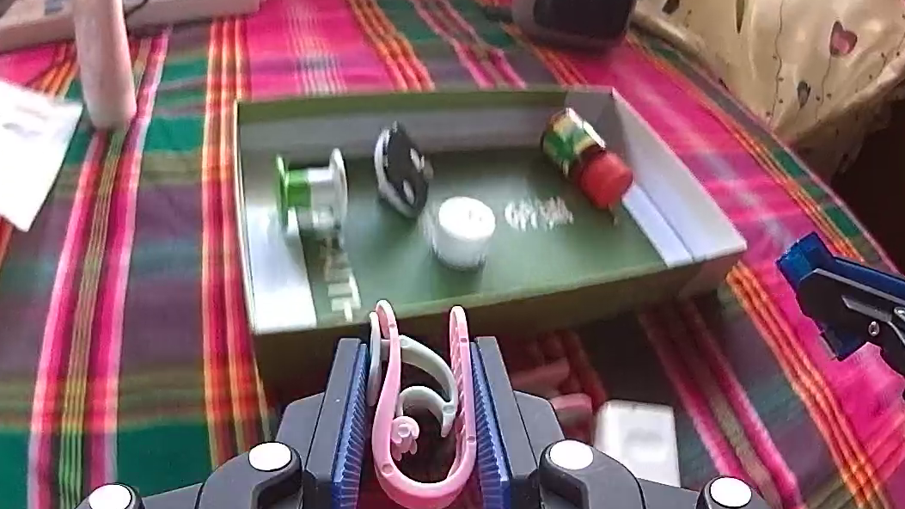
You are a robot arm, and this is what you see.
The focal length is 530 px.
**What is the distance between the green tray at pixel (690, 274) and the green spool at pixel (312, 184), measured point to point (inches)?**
7.3in

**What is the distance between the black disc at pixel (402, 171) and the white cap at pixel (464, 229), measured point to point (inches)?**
1.8in

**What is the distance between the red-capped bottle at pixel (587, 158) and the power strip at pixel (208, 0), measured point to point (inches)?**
13.5in

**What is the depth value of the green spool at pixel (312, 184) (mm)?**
238mm

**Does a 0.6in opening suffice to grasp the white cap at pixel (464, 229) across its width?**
no

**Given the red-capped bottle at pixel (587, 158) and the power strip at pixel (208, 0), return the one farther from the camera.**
the power strip

